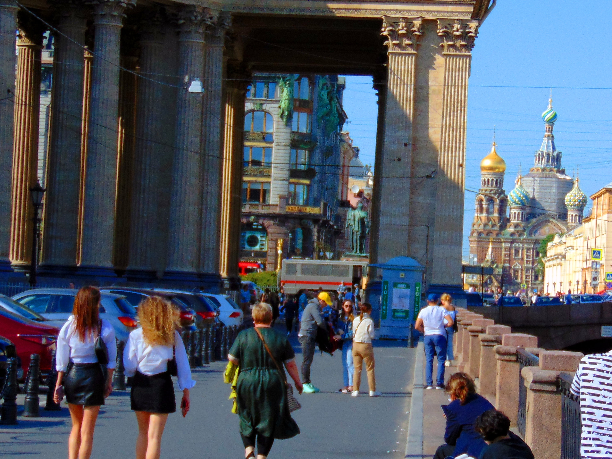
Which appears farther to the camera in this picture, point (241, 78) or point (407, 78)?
point (241, 78)

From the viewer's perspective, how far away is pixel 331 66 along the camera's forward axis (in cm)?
5174

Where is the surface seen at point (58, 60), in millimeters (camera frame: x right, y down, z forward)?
(-8152, -5560, 41212)

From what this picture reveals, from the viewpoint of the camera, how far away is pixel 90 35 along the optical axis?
44.4 m

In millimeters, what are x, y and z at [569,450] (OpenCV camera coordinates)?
(2056, 1725, 9544)

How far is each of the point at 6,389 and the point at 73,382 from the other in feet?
18.2

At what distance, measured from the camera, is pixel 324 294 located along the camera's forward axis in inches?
1255

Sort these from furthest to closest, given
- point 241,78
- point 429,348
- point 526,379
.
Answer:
point 241,78 > point 429,348 > point 526,379

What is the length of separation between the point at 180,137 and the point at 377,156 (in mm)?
9206

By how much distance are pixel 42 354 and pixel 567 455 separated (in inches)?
473

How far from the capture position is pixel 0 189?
38.6 m

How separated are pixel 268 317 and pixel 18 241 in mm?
32409

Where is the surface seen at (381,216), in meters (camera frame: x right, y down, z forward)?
(2.59, -0.43, 42.44)

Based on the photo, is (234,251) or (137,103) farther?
(234,251)

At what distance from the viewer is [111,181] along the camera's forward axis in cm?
4086

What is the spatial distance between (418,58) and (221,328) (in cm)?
1482

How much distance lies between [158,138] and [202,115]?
173cm

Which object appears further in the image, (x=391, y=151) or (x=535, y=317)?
(x=535, y=317)

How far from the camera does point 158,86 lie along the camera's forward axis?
42396mm

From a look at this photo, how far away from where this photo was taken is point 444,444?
407 inches

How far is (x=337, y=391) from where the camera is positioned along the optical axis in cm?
2385

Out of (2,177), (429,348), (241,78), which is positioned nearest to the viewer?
(429,348)

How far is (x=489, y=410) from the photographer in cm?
952
